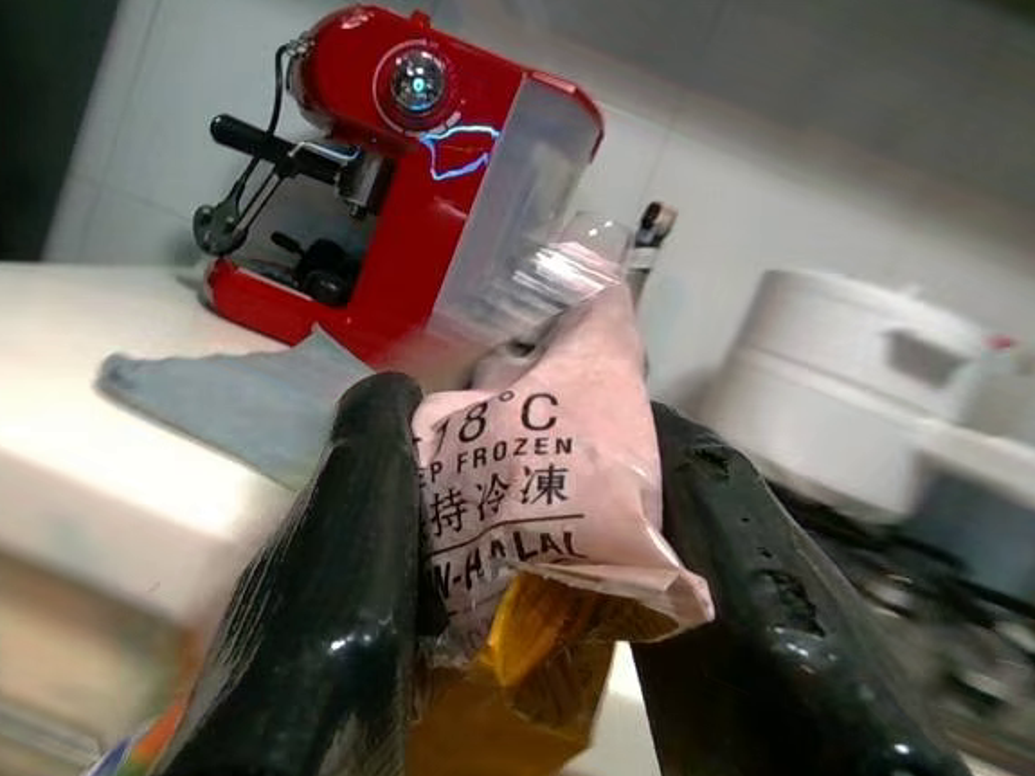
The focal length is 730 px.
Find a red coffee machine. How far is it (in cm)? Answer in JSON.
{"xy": [456, 148], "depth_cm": 54.9}
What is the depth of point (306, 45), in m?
0.556
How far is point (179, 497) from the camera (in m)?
0.250
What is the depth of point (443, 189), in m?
0.555
